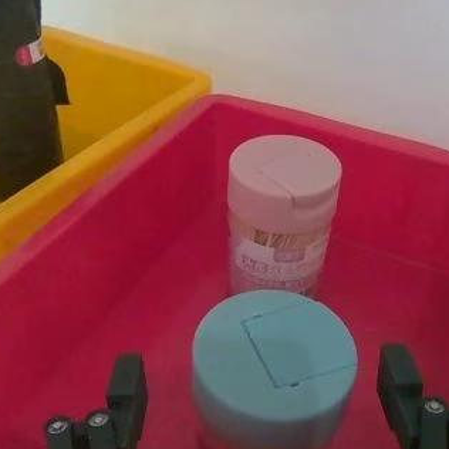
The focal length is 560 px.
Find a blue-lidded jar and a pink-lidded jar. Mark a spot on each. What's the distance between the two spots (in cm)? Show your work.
Blue-lidded jar: at (276, 364), depth ≈ 16.2 cm
Pink-lidded jar: at (282, 211), depth ≈ 23.1 cm
Difference in the image plane ≈ 4.9 cm
Depth difference = 23.1 − 16.2 = 6.9 cm
Distance = √(difference in the image plane² + depth difference²) = √(4.9² + 6.9²) = 8.5 cm
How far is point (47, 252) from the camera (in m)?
0.220
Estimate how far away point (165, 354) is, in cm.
26.5
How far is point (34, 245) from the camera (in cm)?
21.8
